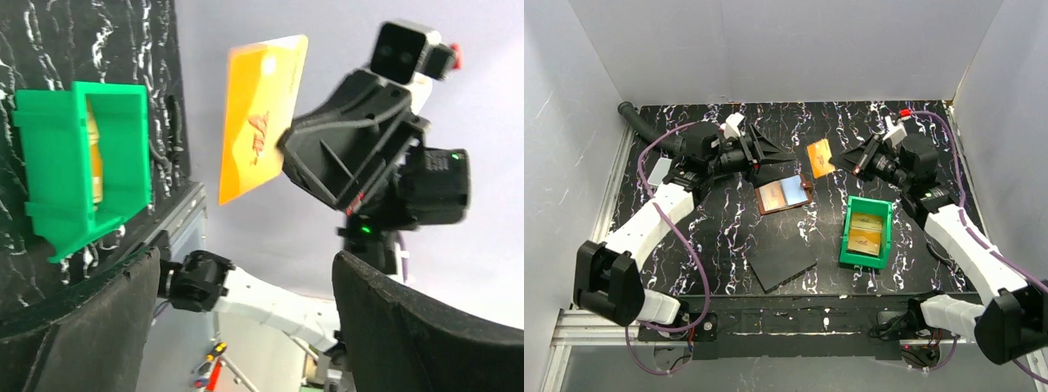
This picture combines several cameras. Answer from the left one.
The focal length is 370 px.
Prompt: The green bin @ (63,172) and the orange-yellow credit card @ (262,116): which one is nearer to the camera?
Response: orange-yellow credit card

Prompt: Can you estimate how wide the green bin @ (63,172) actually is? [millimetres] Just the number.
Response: 133

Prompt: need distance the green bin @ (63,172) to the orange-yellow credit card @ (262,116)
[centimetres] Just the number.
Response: 24.4

